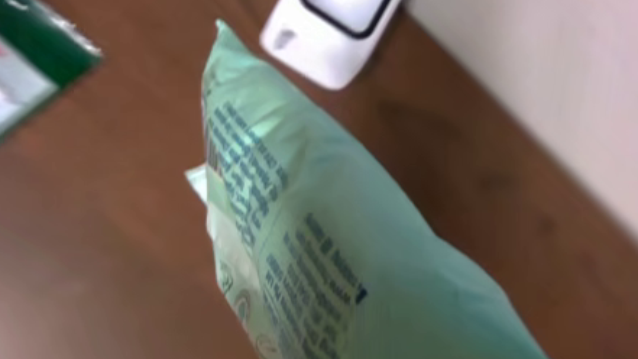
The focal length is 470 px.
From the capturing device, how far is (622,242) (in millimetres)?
556

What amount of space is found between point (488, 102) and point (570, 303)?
0.25 metres

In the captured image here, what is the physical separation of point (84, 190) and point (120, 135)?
0.170 ft

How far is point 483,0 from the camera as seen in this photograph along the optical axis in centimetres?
43.8

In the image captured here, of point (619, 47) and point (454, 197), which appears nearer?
point (619, 47)

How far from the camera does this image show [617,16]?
0.37 meters

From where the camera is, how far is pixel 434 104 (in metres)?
0.50

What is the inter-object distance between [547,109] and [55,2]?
474 millimetres

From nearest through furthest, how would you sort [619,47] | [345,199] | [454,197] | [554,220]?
[345,199]
[619,47]
[454,197]
[554,220]

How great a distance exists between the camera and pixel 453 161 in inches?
19.40

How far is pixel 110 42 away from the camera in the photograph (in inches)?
15.84

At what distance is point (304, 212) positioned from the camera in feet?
0.29

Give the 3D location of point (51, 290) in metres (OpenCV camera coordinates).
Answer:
(-0.199, 0.083, 0.359)

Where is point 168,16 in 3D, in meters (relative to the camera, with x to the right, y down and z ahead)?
(-0.131, -0.142, 0.421)

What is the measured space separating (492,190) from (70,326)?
41.5 centimetres

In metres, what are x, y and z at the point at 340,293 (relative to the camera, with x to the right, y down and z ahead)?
(0.004, 0.018, 0.075)

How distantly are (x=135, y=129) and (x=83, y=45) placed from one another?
78 millimetres

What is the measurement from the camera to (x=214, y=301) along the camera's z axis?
0.39 metres

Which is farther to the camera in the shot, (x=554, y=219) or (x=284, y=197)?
(x=554, y=219)

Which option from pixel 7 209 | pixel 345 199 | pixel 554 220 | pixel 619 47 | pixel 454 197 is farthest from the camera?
pixel 554 220

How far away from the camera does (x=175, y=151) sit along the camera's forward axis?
1.326ft

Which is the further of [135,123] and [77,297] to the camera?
[135,123]

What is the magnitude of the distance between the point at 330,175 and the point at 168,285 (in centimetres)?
33.0
